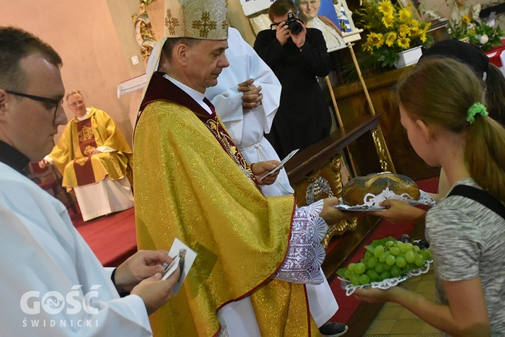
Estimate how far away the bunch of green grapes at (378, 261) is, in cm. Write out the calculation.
Edges: (336, 273), (428, 248)
Physical size ≈ 29.0 cm
Size in the image = √((428 − 336)² + (273 − 248)²) = 95 px
Focal length ≈ 510 px
Depth = focal length × physical size ÷ size in the image = 510 × 29.0 ÷ 95 = 155.7 cm
